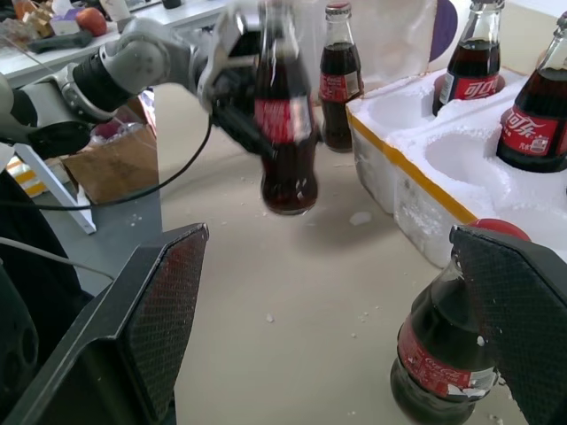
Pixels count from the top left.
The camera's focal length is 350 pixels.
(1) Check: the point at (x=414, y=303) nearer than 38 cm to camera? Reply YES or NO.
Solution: YES
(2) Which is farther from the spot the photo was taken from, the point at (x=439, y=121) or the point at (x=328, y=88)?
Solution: point at (x=328, y=88)
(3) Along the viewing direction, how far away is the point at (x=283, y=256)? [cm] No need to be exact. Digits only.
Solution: 37
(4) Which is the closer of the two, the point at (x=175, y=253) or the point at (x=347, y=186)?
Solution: point at (x=175, y=253)
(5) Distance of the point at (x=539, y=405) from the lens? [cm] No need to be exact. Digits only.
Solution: 7
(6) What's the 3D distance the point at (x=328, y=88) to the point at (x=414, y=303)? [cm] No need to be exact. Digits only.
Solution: 30
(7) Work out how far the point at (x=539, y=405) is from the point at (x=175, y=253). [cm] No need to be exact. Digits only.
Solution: 8
